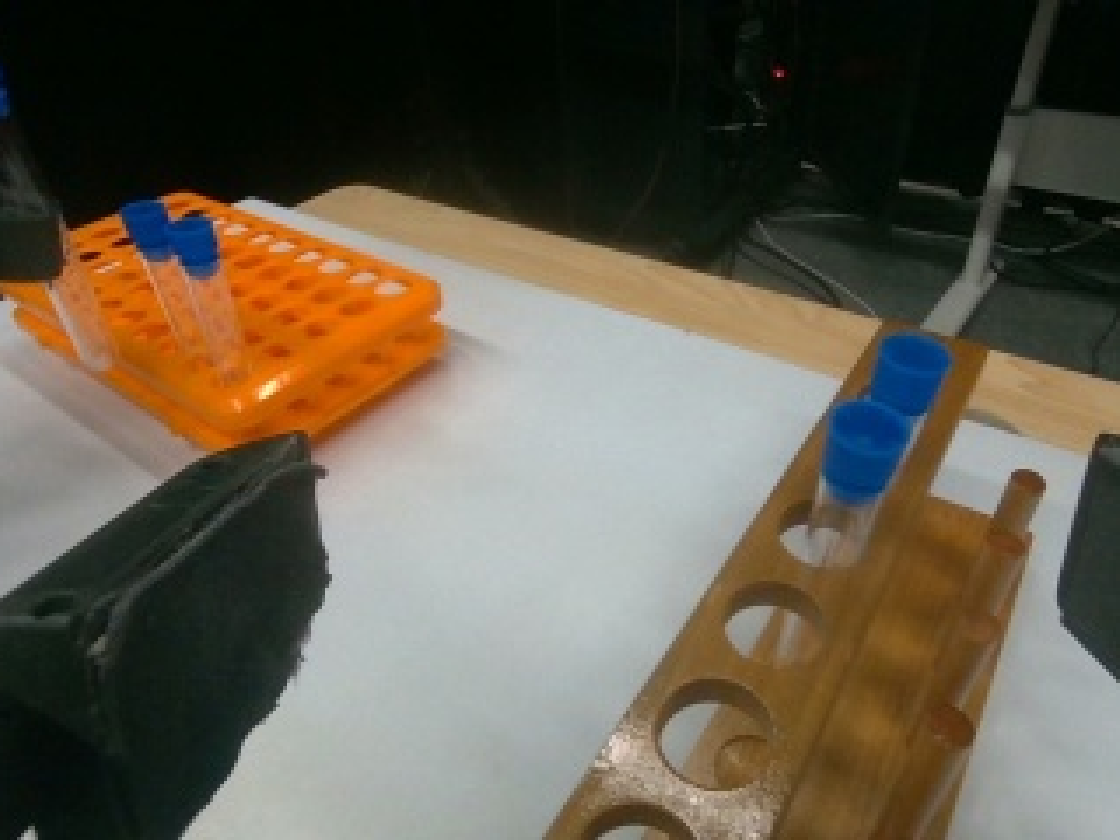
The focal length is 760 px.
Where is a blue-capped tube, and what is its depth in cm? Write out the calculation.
Location: (194, 232)
Edge pixels: (186, 217), (240, 380)
Span in the image = √((240 - 186)² + (380 - 217)²) = 172 px
Real span ≈ 6.7 cm
Depth = focal length · real span / span in the image = 760 · 6.7 / 172 = 29.6 cm
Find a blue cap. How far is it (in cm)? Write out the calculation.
Location: (915, 362)
Edge pixels: (879, 356), (939, 386)
Span in the image = √((939 - 879)² + (386 - 356)²) = 67 px
Real span ≈ 1.5 cm
Depth = focal length · real span / span in the image = 760 · 1.5 / 67 = 17.0 cm
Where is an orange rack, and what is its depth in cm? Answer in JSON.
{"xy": [337, 309], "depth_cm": 36.1}
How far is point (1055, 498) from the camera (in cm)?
30.7
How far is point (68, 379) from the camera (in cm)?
40.8
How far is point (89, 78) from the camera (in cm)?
101.7
